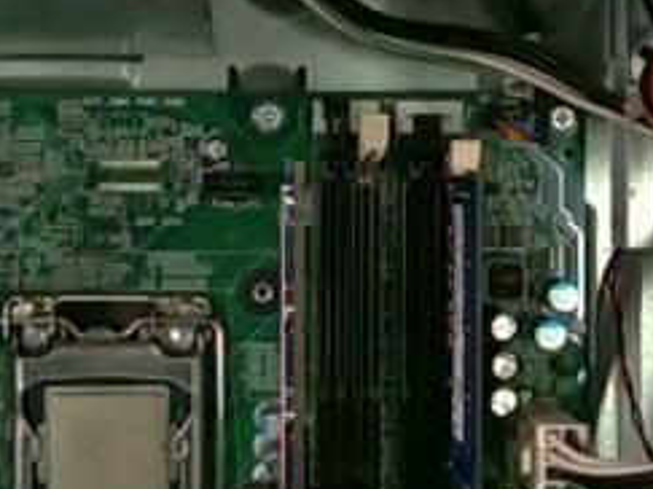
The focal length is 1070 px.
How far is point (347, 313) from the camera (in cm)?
25.7
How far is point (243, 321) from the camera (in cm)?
26.2
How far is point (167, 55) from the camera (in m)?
0.265
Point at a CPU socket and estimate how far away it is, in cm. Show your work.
Location: (116, 417)
Opposite edges: (14, 433), (213, 433)
Size in the image = 213 − 14 = 199 px
True size ≈ 4.8 cm
Depth = focal length × true size / size in the image = 1070 × 4.8 / 199 = 25.8 cm
